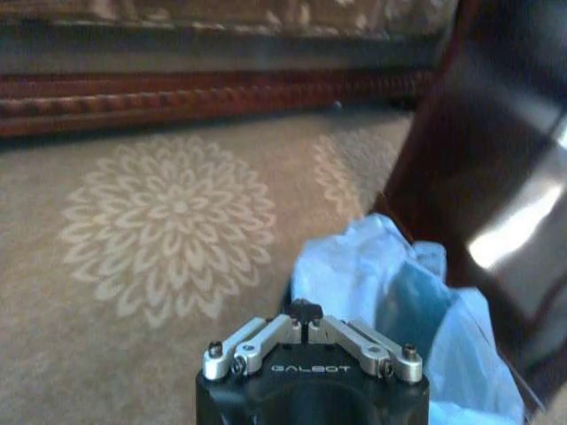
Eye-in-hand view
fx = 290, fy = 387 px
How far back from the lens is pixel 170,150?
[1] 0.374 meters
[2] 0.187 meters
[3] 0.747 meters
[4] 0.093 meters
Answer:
[3] 0.747 meters
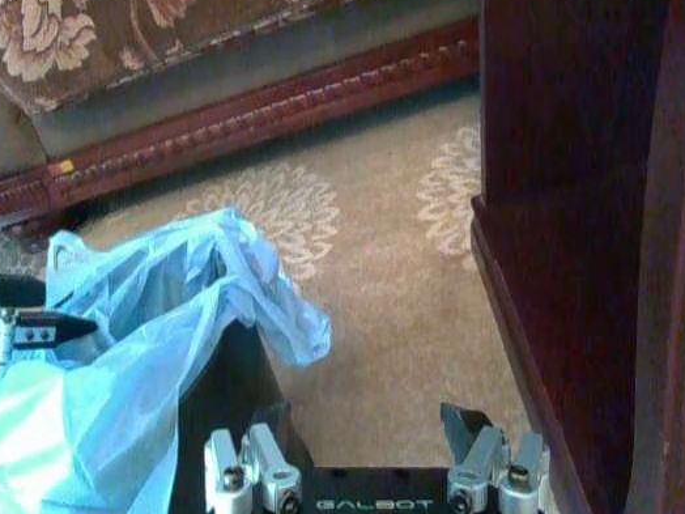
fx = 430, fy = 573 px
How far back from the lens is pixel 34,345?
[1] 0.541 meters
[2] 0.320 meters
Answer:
[2] 0.320 meters
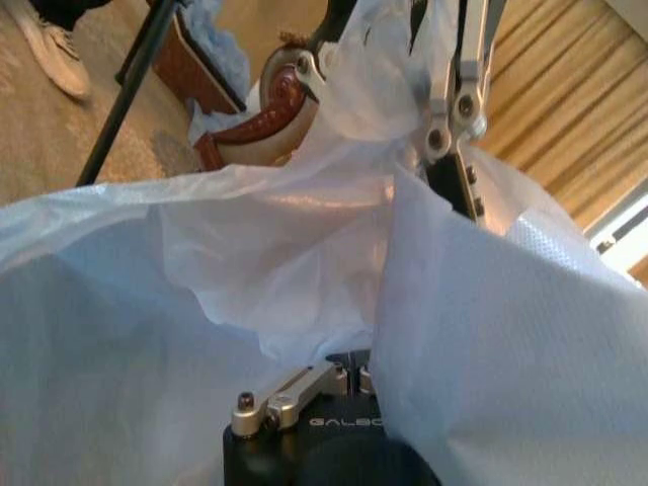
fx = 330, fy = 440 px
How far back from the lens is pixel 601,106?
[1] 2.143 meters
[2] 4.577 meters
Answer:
[1] 2.143 meters
